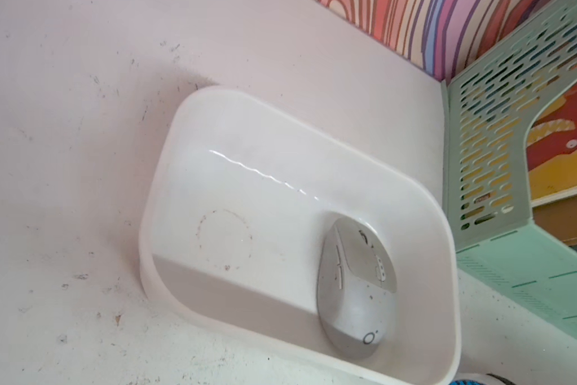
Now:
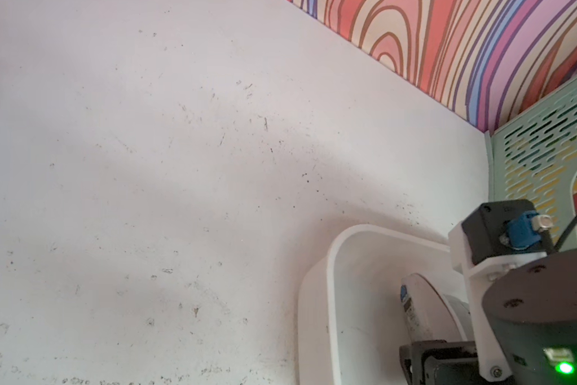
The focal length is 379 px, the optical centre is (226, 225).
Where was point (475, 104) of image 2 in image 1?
[431, 50]
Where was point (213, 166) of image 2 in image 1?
[134, 147]
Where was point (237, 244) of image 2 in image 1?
[165, 236]
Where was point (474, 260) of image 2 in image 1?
moved
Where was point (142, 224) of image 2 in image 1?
[49, 225]
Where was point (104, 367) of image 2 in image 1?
out of view
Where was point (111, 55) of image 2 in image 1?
[1, 19]
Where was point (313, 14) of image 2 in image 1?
out of view
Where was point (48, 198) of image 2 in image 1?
out of view
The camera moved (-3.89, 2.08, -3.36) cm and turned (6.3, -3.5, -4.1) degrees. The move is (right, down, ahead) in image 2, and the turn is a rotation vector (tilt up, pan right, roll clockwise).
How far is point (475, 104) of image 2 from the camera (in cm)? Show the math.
Match in image 1: (431, 50)
Lens distortion: small, but non-square pixels can throw off triangulation
Depth ≈ 55.6 cm
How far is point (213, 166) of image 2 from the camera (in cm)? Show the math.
Match in image 1: (134, 147)
Lens distortion: small
Corrected for the turn = (134, 147) rotated by (-6.3, 3.5, 4.1) degrees = (164, 185)
Disparity in x = 164 - 213 = -49 px
Pixels from centre = 164 - 226 = -62 px
Depth = (focal length · move right - pixels from centre · move ahead) / disparity = (379 · (-3.89) - (-62) · (-3.36)) / (-49) = (-1474.31 - 208.32) / (-49) = -1682.63 / (-49) = 34.3 cm
